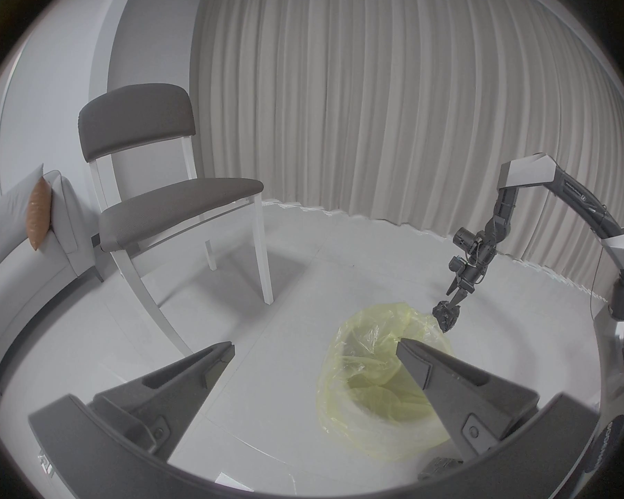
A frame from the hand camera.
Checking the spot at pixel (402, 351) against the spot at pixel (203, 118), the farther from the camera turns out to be the spot at pixel (203, 118).
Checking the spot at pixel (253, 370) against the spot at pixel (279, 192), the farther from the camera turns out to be the spot at pixel (279, 192).
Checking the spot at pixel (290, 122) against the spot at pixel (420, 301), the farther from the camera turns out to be the spot at pixel (290, 122).
